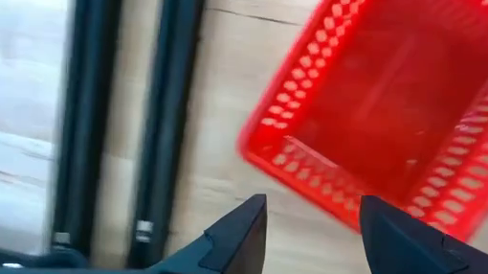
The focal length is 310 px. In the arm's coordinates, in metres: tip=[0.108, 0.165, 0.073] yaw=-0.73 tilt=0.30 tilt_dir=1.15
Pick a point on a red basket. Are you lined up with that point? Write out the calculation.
Red basket: at (432, 77)
Going straight down, the gripper lands at: (320, 190)
Gap right in the image ≈ 0.068 m
Gap up in the image ≈ 0.061 m
Image right, in the arm's axes = (cos(yaw), sin(yaw)) = (cos(-0.73), sin(-0.73)) = (0.745, -0.667)
Image up, in the arm's axes = (-sin(yaw), cos(yaw)) = (0.667, 0.745)
Move = gap right × image right + gap up × image up = 0.068 × (0.745, -0.667) + 0.061 × (0.667, 0.745) = (0.091, 0.000) m
Target = tip + move = (0.108, 0.165) + (0.091, 0.000) = (0.199, 0.165) m
Distance to move = √(0.091² + 0.000²) = 0.091 m
Lined up (within 0.02 m)? 0.091 ≥ 0.02, so no
